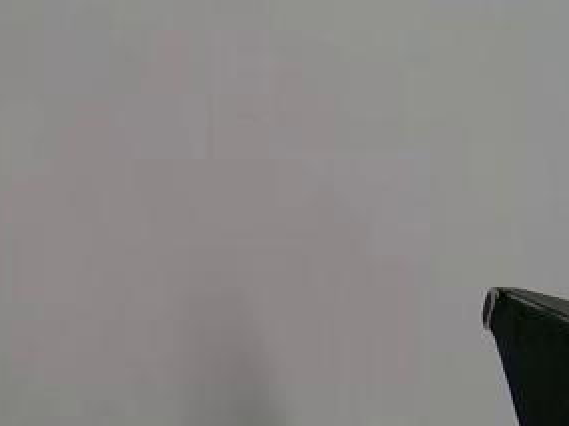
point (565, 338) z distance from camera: 8.7 cm
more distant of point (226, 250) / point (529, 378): point (226, 250)
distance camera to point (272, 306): 17.1 cm
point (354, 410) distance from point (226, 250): 4.6 cm
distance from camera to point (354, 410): 15.6 cm
